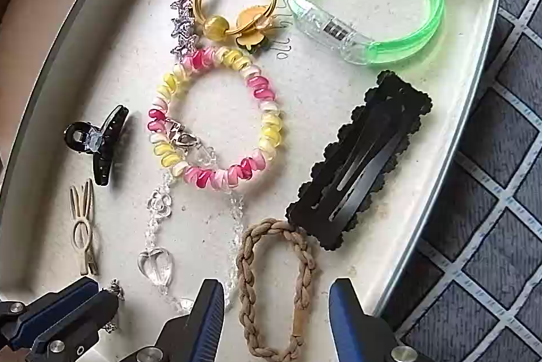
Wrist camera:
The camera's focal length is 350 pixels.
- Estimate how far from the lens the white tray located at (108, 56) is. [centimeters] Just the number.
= 18.8
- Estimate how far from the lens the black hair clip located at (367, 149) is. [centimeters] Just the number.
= 14.6
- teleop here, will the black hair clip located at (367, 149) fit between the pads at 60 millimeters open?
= Yep
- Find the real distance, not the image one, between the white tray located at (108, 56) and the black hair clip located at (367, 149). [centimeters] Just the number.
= 16.5
